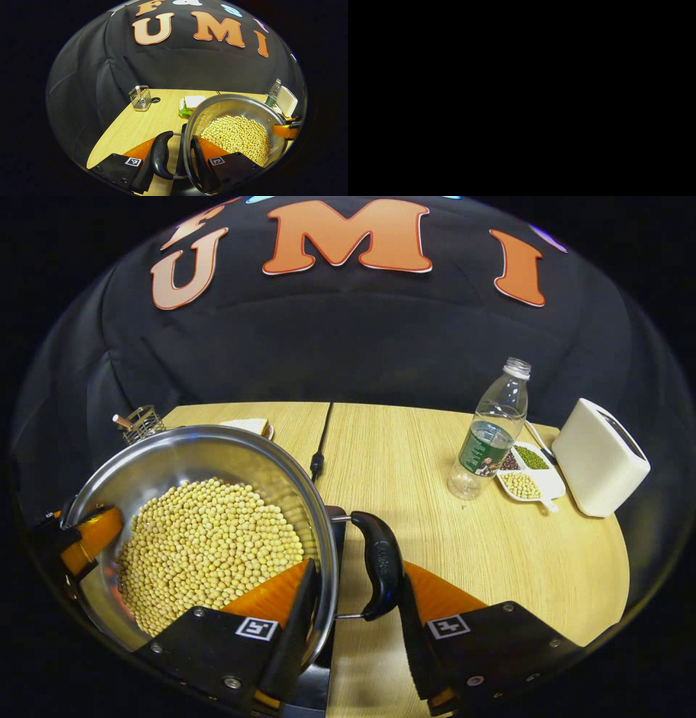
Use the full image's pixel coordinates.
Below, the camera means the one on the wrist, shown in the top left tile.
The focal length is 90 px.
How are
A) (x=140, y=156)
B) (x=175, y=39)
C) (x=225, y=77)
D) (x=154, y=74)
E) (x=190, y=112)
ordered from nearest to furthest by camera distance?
(x=140, y=156)
(x=190, y=112)
(x=175, y=39)
(x=225, y=77)
(x=154, y=74)

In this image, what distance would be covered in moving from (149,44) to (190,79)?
0.41 meters

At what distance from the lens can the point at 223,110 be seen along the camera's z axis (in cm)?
18.7

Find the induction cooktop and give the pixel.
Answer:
(181, 163)

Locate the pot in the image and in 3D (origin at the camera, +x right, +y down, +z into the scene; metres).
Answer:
(233,108), at (0.154, 0.028, 0.186)

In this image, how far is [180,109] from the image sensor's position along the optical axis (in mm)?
398

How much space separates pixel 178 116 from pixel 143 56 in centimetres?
53.1

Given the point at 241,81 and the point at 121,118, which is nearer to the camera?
the point at 121,118

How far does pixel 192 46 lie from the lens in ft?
1.44

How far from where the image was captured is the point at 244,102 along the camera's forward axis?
170 millimetres

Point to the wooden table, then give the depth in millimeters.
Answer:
(130,127), 313 millimeters

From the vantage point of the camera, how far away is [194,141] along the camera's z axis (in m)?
0.11

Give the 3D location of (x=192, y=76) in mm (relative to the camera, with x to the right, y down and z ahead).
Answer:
(125, -177, 577)

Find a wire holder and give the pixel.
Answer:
[140,98]

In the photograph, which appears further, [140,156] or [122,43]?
[122,43]

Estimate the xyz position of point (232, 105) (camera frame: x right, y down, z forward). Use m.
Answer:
(0.146, 0.018, 0.182)

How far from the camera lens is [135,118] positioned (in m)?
0.37

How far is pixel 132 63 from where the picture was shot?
0.58m

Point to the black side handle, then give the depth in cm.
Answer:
(161,155), 7.2 cm

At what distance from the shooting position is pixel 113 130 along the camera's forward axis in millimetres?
294

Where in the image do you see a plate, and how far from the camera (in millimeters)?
[182, 104], 426 millimeters

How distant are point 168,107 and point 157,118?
8.7 centimetres

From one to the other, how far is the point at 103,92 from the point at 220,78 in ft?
2.82
